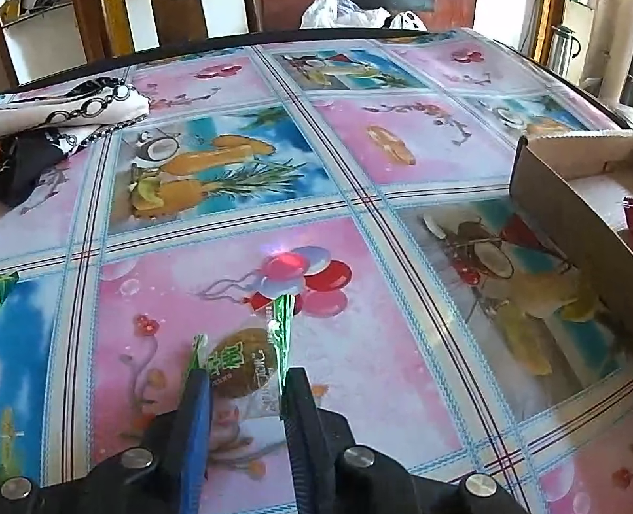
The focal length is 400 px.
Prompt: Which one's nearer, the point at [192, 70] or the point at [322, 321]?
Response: the point at [322, 321]

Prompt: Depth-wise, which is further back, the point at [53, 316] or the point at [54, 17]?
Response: the point at [54, 17]

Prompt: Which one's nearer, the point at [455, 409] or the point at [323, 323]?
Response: the point at [455, 409]

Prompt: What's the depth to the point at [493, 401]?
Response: approximately 0.137 m

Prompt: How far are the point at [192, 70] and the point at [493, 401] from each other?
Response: approximately 0.391 m

